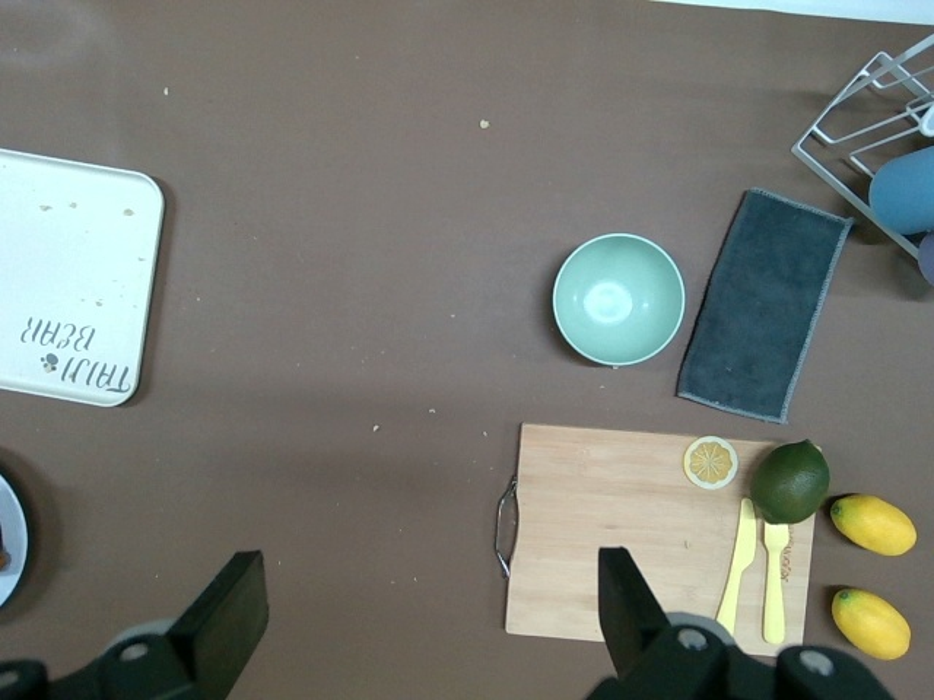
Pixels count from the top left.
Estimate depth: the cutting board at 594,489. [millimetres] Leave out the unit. 615
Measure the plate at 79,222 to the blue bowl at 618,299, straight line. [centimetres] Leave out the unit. 60.7
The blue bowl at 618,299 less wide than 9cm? no
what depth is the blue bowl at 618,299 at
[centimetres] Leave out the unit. 60.5
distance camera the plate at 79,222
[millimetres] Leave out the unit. 631
